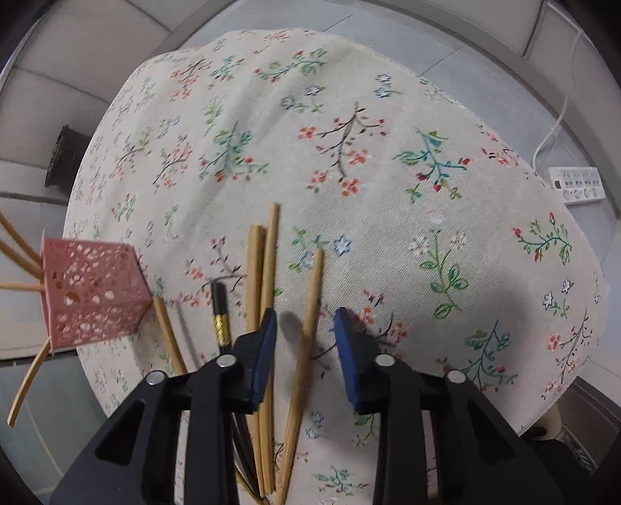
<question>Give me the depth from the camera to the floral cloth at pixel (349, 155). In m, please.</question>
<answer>0.12 m</answer>
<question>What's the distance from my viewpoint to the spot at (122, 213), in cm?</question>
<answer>20 cm</answer>
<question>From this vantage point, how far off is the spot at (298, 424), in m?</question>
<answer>0.13 m</answer>
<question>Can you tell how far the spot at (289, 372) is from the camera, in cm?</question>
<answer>13 cm</answer>
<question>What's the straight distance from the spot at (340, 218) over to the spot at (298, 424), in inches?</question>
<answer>5 in</answer>
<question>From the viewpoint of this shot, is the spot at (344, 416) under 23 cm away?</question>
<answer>yep</answer>
